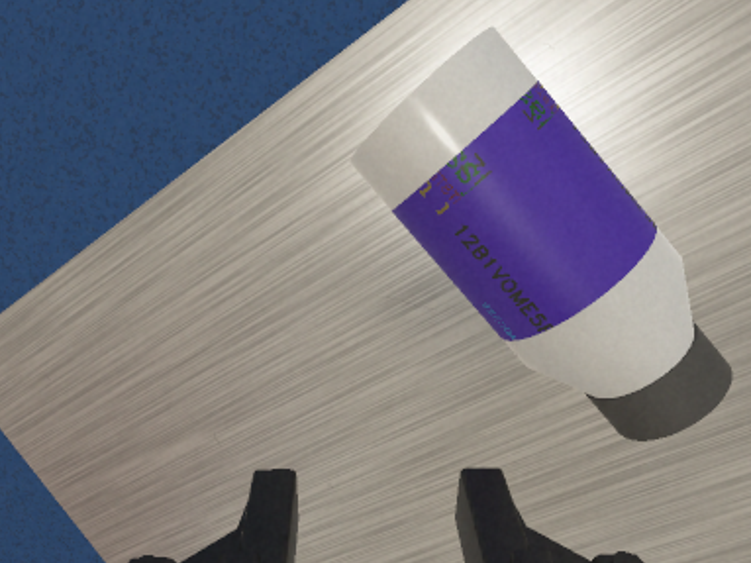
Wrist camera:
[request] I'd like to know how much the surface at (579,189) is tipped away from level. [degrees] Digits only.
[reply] 41
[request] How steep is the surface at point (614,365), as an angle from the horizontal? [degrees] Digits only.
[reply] 26
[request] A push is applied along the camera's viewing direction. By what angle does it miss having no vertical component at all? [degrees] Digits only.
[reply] 69
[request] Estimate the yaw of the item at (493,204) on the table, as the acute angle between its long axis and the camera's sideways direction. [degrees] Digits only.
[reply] 48
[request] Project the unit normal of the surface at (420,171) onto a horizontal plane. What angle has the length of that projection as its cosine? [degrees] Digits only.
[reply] 70
